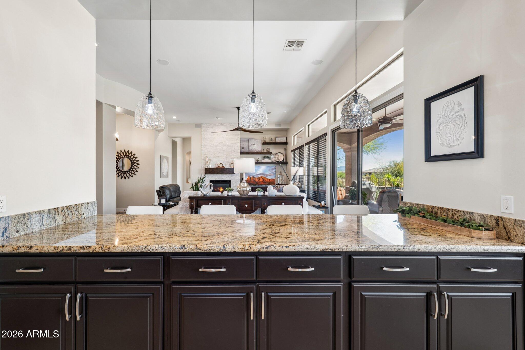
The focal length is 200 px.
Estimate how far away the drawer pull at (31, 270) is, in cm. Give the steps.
Opposite edges: (15, 270), (43, 270)
True span ≈ 17.9 cm
Span in pixels = 43 − 15 = 28 px
Depth = focal length × true span ÷ span in pixels = 200 × 17.9 ÷ 28 = 127.9 cm
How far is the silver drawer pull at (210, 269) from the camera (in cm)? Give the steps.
Opposite edges: (198, 269), (226, 269)
True span ≈ 17.2 cm
Span in pixels = 226 − 198 = 28 px
Depth = focal length × true span ÷ span in pixels = 200 × 17.2 ÷ 28 = 122.9 cm
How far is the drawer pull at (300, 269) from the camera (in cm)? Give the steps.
Opposite edges: (287, 269), (314, 269)
True span ≈ 17.1 cm
Span in pixels = 314 − 287 = 27 px
Depth = focal length × true span ÷ span in pixels = 200 × 17.1 ÷ 27 = 126.7 cm
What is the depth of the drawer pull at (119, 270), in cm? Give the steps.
Opposite edges: (103, 270), (131, 269)
True span ≈ 17.6 cm
Span in pixels = √((131 − 103)² + (270 − 269)²) = 28 px
Depth = focal length × true span ÷ span in pixels = 200 × 17.6 ÷ 28 = 125.7 cm
